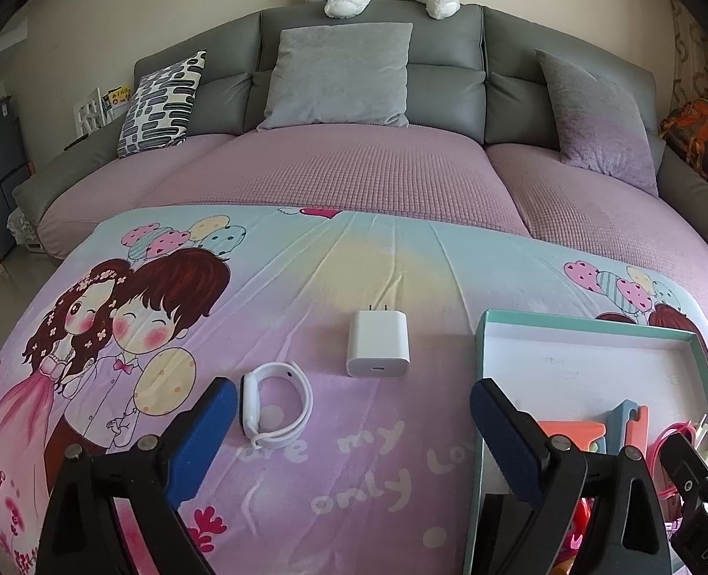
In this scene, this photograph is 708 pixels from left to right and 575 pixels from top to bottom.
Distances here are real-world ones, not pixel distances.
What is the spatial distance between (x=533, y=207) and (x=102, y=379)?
0.642m

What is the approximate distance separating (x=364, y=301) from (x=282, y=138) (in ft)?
1.821

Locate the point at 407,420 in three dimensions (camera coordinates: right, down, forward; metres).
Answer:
(0.035, 0.087, 0.179)

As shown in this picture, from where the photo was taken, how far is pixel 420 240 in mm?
314

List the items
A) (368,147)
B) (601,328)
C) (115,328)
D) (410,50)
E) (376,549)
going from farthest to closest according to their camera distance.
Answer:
(410,50), (368,147), (115,328), (601,328), (376,549)

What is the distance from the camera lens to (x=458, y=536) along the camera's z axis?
120 mm

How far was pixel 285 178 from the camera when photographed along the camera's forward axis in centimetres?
46.0

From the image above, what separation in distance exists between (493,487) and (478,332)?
0.114 metres

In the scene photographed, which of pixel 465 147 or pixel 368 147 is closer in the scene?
pixel 368 147

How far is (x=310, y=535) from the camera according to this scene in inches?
4.96

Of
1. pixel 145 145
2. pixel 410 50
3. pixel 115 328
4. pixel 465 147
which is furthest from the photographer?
pixel 145 145

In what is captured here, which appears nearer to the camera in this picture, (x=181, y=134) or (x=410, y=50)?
(x=410, y=50)

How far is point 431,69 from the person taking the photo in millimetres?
700

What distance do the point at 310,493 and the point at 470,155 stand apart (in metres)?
0.659

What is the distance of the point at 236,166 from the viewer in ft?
1.729

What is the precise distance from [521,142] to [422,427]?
2.859 feet

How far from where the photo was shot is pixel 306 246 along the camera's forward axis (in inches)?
12.20

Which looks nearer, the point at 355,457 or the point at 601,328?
the point at 355,457

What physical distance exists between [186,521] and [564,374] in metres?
0.293

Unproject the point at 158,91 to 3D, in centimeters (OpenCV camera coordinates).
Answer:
(-69.1, -71.2, 71.1)

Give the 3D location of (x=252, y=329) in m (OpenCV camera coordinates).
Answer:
(-0.083, 0.034, 0.233)

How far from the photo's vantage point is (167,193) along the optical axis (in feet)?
1.586

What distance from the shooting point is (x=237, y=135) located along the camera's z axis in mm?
906
